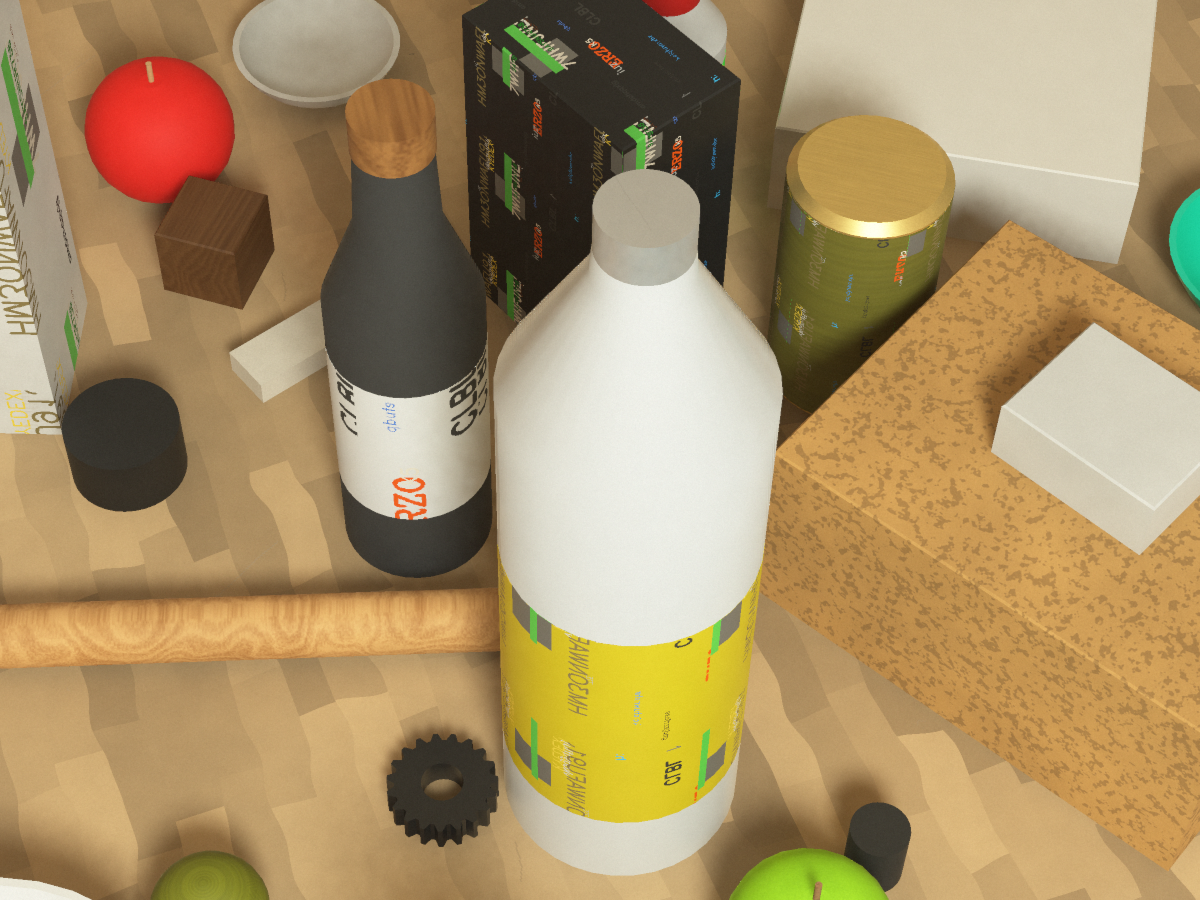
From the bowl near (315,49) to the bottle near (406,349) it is 33.4 cm.
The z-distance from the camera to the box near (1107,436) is 88.2 cm.
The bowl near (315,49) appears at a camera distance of 116.3 cm.
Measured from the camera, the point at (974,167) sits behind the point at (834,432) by 14.7 cm.
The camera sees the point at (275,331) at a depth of 104.7 cm.
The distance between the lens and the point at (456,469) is 93.8 cm.
